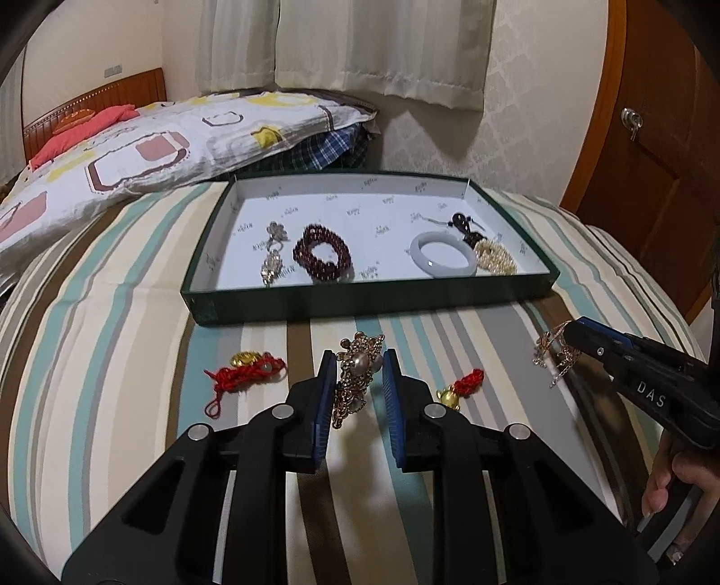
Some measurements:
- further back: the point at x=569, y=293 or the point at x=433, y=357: point at x=569, y=293
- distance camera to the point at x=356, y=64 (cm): 68.6
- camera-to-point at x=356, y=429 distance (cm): 14.7
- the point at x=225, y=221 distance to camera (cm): 27.4
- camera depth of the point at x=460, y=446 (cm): 6.0
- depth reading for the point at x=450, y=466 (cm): 5.3
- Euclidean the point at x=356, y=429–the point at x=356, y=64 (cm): 98.4
